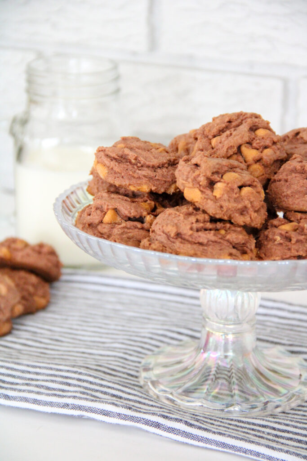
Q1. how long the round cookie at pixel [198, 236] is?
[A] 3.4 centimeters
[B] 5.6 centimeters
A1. [B] 5.6 centimeters

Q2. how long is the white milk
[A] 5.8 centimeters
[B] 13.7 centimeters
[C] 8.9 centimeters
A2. [C] 8.9 centimeters

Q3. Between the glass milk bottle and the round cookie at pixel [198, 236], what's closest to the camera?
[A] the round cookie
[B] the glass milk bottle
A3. [A] the round cookie

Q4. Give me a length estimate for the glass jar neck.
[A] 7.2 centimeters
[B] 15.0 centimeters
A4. [A] 7.2 centimeters

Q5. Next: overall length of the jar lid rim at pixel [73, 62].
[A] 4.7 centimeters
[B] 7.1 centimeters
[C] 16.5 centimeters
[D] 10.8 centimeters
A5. [B] 7.1 centimeters

